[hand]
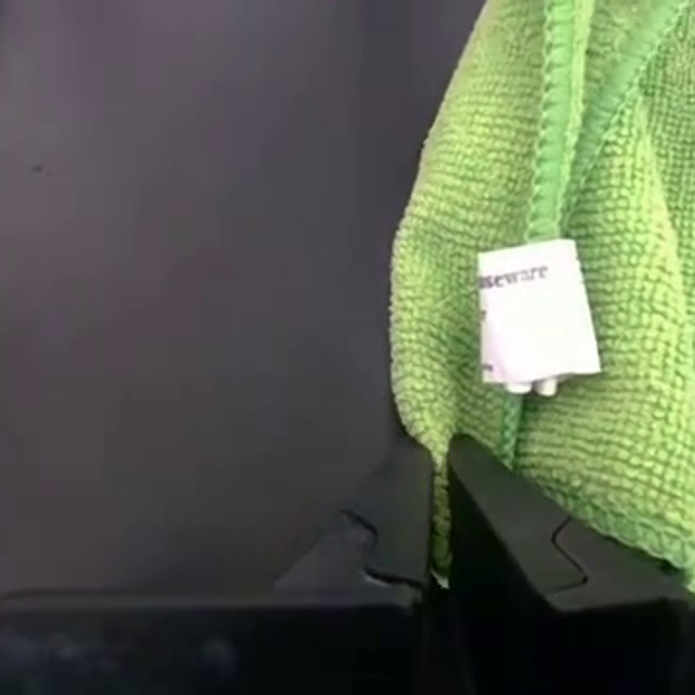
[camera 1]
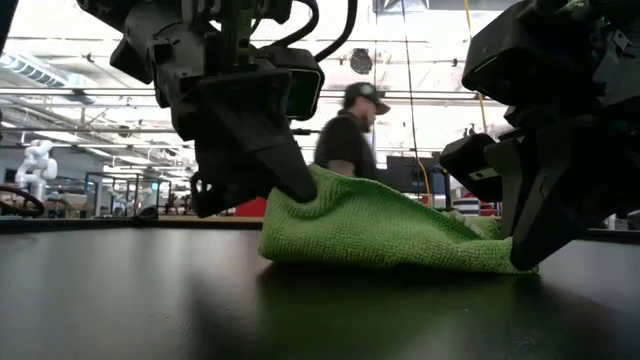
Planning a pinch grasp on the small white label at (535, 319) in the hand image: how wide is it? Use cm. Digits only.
1.8

